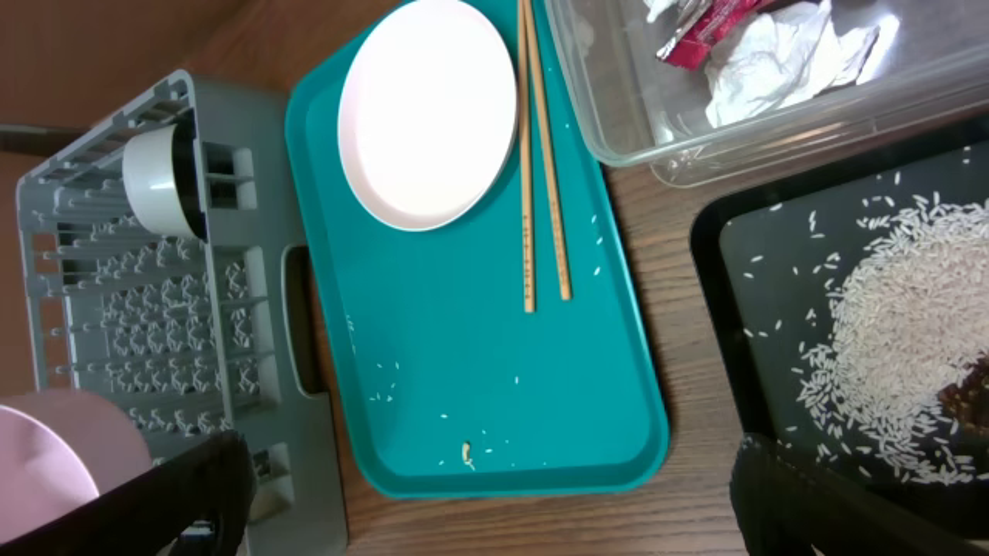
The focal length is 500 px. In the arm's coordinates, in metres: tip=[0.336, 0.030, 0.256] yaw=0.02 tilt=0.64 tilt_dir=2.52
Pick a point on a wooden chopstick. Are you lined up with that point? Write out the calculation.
Wooden chopstick: pixel (530, 48)
Where the gripper would land, going straight down: (704, 309)
Gap right in the picture ≈ -0.124 m
Gap up in the picture ≈ 0.186 m
Picture right, in the arm's axes = (cos(yaw), sin(yaw)) = (cos(0.02), sin(0.02)) = (1.000, 0.020)
Picture up, in the arm's axes = (-sin(yaw), cos(yaw)) = (-0.020, 1.000)
Move = gap right · picture right + gap up · picture up = -0.124 · (1.000, 0.020) + 0.186 · (-0.020, 1.000) = (-0.128, 0.184) m
Goal = tip + move = (0.336, 0.030) + (-0.128, 0.184) = (0.208, 0.214) m
Distance to move = √((-0.128)² + 0.184²) = 0.224 m
Lined up (within 0.02 m)? 0.224 ≥ 0.02, so no
